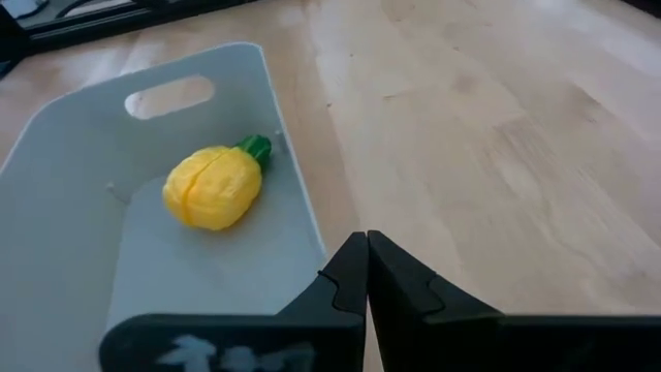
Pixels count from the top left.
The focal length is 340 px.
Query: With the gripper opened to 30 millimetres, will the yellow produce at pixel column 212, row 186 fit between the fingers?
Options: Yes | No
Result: No
